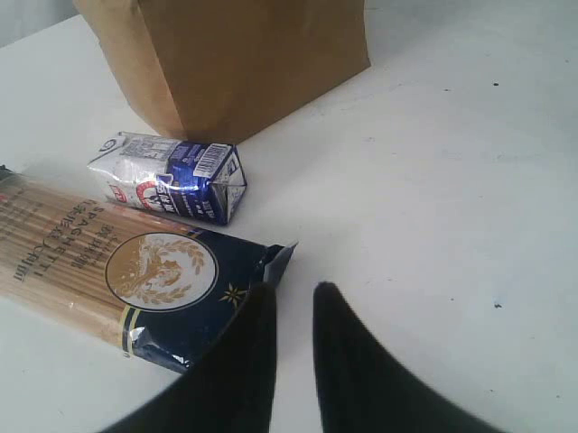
estimated depth of the spot at column 65, row 378 (cm) ... 25.2
the spot at column 241, row 43 observed depth (cm) ... 32.8
range offset the spot at column 403, row 32 behind the spot at column 231, row 161 (cm) ... 20.2
